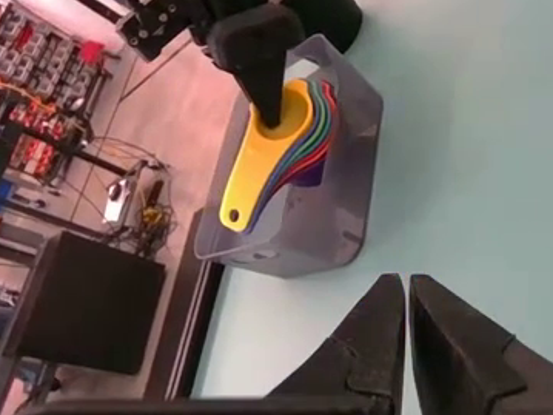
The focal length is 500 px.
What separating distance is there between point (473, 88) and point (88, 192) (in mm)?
3893

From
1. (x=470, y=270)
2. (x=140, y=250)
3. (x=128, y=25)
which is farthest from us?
(x=140, y=250)

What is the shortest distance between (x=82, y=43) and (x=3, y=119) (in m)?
2.404

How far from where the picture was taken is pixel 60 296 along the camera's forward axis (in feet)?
7.792

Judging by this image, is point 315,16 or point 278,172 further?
point 315,16

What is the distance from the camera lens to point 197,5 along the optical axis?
14.94 inches

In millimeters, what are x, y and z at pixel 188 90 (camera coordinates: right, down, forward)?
(-638, -880, 3912)

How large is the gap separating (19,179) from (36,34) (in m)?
2.037

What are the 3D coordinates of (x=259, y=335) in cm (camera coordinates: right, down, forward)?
(-1.4, 11.9, 47.1)

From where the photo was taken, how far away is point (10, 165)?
11.323ft

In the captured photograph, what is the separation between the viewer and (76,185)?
400.8 cm

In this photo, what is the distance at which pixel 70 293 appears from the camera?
2395 millimetres

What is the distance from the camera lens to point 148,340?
2.604 meters

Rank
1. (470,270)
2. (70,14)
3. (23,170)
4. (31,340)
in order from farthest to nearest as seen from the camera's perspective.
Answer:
(70,14)
(23,170)
(31,340)
(470,270)

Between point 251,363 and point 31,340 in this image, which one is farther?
point 31,340

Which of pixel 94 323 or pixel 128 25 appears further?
pixel 94 323

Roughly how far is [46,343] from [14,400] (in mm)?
910

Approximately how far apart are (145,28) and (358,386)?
362 millimetres

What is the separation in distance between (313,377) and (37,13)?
19.887ft

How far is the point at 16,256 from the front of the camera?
9.446 feet

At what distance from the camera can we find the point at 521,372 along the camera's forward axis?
5.9cm

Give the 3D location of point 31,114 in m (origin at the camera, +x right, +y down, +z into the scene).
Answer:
(-1.700, -0.653, 3.843)

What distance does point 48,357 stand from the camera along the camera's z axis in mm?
2367
